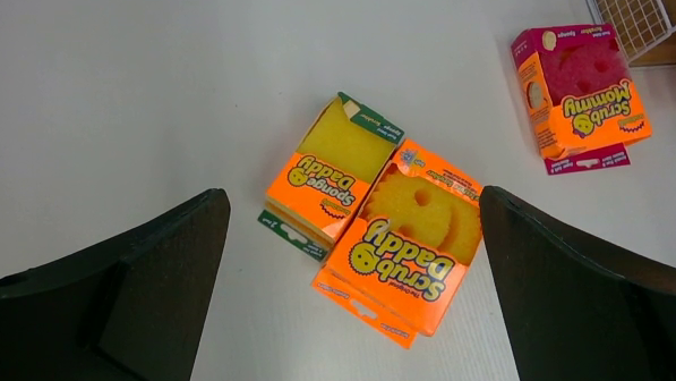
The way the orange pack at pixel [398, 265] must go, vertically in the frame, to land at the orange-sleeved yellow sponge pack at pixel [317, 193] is up.
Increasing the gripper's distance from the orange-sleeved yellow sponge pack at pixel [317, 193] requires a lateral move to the right.
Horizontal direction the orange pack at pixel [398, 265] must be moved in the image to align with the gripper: left.
